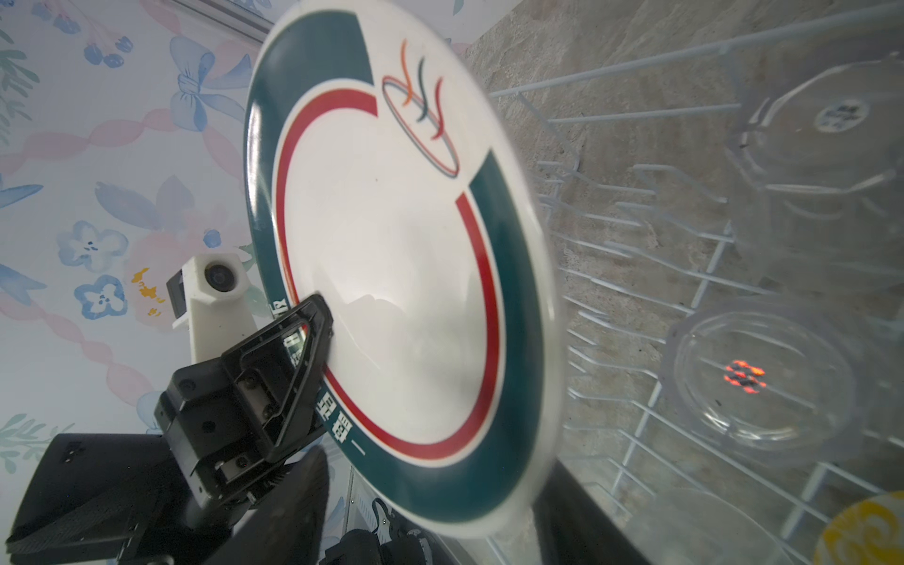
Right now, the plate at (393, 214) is 7.5 centimeters from the gripper tips.
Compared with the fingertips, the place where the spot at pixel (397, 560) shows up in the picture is lower.
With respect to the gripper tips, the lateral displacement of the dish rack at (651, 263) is 19.7 centimeters to the right.
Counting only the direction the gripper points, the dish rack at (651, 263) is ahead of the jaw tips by 18.7 centimeters.
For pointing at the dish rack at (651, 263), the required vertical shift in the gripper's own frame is down.
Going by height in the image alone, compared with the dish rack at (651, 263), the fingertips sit lower.
